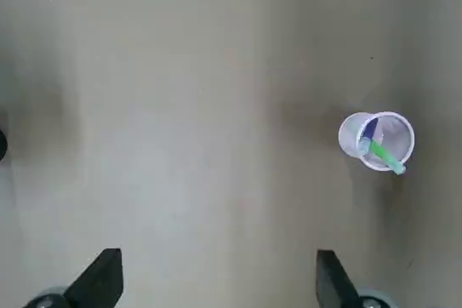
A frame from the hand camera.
[INFO] forward distance from the jaw tips along the approach axis to the green pen located at (385, 156): 345 mm.
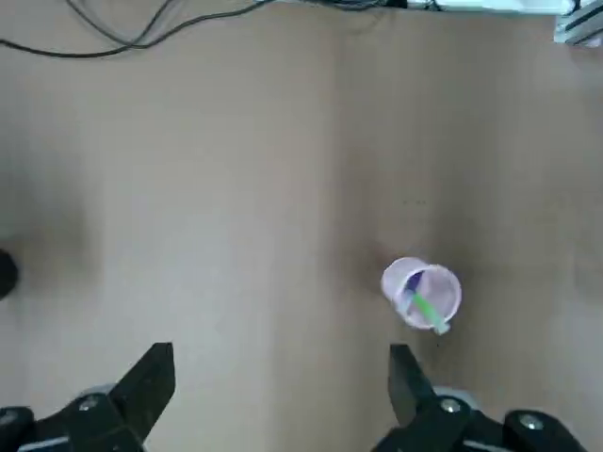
[INFO] forward distance from the jaw tips along the approach axis to the pink cup: 373 mm.
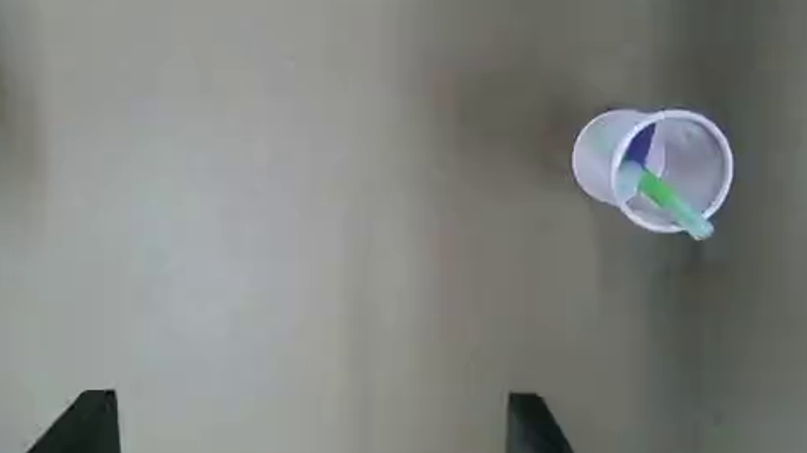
[INFO] forward distance from the jaw tips along the approach axis to the green pen located at (668, 194): 332 mm.
